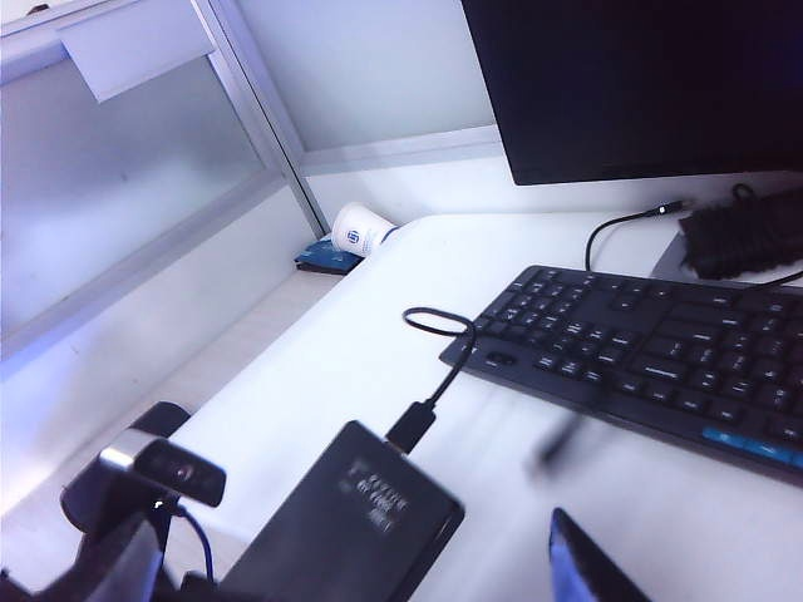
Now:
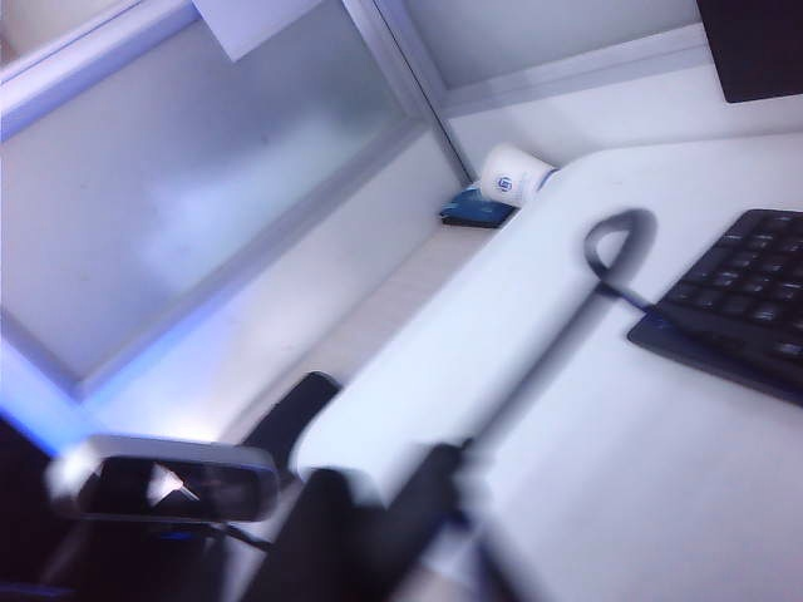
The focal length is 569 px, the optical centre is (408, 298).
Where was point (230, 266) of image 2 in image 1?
[78, 297]
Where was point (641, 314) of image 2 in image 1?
[450, 340]
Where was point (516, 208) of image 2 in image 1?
[362, 258]
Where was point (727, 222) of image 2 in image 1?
[515, 274]
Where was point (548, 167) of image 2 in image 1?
[390, 225]
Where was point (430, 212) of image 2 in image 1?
[286, 258]
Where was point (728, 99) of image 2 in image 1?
[516, 182]
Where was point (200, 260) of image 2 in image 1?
[46, 289]
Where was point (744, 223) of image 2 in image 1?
[525, 275]
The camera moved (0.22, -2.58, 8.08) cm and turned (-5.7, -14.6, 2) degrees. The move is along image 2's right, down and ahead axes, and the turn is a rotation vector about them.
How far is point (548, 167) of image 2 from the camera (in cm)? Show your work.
Match in image 1: (390, 225)
Lens distortion: small
With the camera's turn undone = (390, 225) rotated by (5.7, 14.6, -2) degrees = (535, 162)
Parallax in x = 535 - 548 = -13 px
Pixels from centre = 535 - 408 = 127 px
Depth = (focal length · move right - pixels from centre · move ahead) / parallax = (569 · 0.22 - 127 · 8.08) / (-13) = (125.18 - 1026.16) / (-13) = -900.98 / (-13) = 69.3 cm
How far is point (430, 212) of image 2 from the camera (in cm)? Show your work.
Match in image 1: (286, 258)
Lens distortion: small
With the camera's turn undone = (286, 258) rotated by (5.7, 14.6, -2) degrees = (430, 203)
Parallax in y = 203 - 212 = -9 px, too small to triangulate
Depth ≈ 84.0 cm
